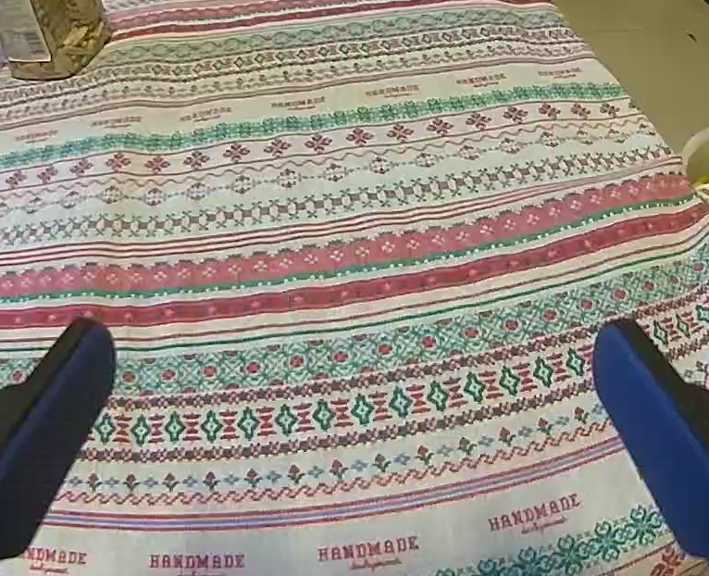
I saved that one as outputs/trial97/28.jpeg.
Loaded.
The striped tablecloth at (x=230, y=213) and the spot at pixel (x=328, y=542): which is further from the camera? striped tablecloth at (x=230, y=213)
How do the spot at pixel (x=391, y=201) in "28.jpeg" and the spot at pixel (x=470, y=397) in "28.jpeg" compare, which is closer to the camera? spot at pixel (x=470, y=397) in "28.jpeg"
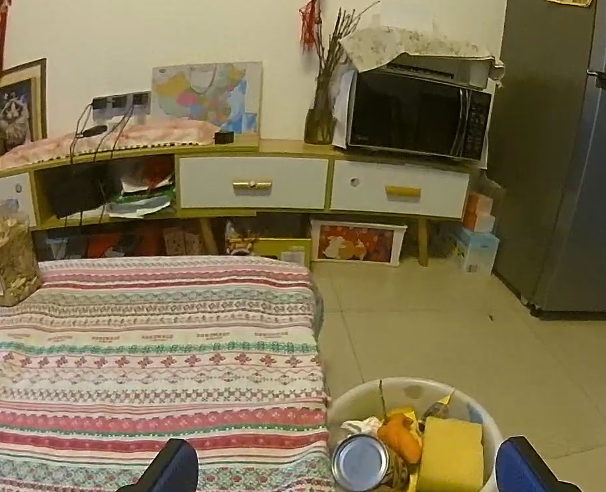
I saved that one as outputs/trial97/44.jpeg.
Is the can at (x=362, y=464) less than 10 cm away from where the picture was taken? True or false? false
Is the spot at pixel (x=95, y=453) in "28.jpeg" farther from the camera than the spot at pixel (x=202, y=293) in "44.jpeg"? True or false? false
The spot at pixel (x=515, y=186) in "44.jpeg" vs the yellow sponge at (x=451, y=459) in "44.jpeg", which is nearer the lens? yellow sponge at (x=451, y=459) in "44.jpeg"
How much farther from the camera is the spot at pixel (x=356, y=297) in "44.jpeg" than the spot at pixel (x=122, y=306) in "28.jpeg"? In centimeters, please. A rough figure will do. 91
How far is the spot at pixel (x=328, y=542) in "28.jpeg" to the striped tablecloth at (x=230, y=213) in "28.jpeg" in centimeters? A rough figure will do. 20
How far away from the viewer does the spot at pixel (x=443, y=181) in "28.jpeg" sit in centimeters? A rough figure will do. 34
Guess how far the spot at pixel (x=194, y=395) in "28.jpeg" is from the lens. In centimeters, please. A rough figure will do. 27
